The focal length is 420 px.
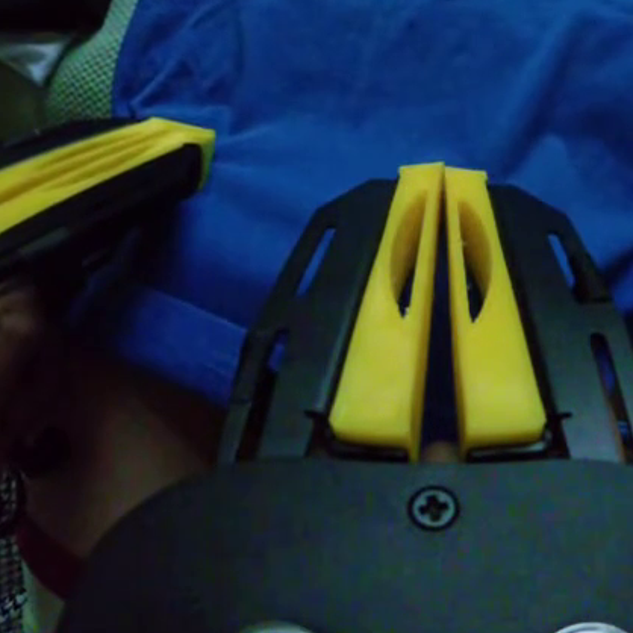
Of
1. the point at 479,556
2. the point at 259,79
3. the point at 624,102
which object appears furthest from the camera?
the point at 259,79

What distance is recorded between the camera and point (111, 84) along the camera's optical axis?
33.7 cm

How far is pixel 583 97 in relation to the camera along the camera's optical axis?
0.196m

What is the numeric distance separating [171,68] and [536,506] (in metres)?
0.371

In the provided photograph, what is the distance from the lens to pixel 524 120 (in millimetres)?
211

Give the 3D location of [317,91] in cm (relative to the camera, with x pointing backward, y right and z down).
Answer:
(-26.1, -0.6, -14.9)

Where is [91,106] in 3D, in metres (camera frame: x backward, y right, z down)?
(-0.351, -0.225, -0.174)

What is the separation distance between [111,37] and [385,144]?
0.308 m

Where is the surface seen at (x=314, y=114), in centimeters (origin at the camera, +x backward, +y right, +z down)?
(-26.3, -0.7, -13.2)

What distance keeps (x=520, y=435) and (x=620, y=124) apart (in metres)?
0.236

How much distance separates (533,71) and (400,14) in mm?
104

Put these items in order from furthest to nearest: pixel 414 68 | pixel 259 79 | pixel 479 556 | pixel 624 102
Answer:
pixel 259 79
pixel 414 68
pixel 624 102
pixel 479 556

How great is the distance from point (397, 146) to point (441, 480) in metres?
0.230

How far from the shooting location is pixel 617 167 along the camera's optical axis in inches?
7.74

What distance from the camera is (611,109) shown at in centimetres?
19.0

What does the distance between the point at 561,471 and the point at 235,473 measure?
0.148ft

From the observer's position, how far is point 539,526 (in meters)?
0.048

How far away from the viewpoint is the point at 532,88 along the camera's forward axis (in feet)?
0.675

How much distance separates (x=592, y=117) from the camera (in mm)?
196

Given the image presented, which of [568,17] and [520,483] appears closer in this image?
[520,483]

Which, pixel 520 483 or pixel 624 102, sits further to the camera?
pixel 624 102

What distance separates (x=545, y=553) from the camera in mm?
46
